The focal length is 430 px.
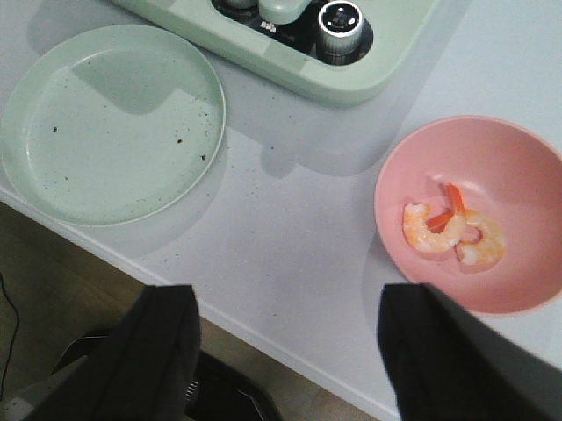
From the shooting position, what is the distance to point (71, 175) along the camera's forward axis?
0.354 m

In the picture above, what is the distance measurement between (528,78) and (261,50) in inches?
9.13

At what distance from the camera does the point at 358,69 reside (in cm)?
31.3

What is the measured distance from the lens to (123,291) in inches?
47.37

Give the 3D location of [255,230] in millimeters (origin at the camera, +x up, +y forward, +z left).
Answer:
(-23, 336, 23)

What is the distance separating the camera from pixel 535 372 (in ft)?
0.229

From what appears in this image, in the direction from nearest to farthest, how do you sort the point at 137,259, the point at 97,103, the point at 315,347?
1. the point at 315,347
2. the point at 137,259
3. the point at 97,103

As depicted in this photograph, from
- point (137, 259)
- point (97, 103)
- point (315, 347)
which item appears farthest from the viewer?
point (97, 103)

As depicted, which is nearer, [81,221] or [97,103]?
[81,221]

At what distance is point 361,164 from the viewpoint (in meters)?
0.352

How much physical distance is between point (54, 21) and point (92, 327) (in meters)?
0.970

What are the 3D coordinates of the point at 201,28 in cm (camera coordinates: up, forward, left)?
(13.4, 33.4, 6.4)

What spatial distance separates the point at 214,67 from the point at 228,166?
0.316ft

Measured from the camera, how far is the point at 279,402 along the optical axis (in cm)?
103.4

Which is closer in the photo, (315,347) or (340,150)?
(315,347)

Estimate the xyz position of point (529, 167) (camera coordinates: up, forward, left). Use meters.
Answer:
(0.023, 0.299, -0.169)

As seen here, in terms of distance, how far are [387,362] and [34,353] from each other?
4.357 feet

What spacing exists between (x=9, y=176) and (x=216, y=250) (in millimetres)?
175

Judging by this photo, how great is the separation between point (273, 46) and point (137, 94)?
5.27 inches

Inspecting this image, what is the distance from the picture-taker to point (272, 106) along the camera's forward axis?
0.371 m

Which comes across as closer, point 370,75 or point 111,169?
point 370,75

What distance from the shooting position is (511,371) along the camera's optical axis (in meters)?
0.070

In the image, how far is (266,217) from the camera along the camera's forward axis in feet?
1.112
